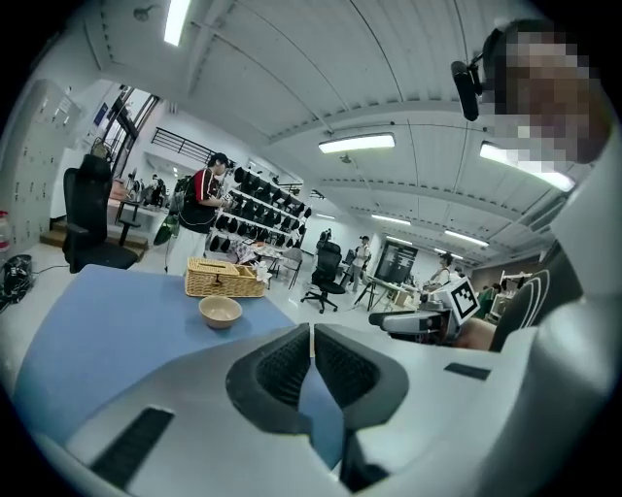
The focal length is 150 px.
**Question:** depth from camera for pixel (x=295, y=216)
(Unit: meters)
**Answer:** 3.36 meters

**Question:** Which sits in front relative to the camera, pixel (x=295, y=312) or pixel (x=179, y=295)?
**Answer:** Pixel (x=179, y=295)

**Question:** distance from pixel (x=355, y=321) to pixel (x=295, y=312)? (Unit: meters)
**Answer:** 1.10 meters

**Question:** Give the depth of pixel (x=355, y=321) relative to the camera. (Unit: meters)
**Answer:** 2.40 meters

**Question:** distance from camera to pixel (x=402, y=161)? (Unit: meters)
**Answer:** 2.09 meters

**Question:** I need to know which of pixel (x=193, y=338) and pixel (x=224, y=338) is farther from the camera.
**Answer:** Pixel (x=224, y=338)

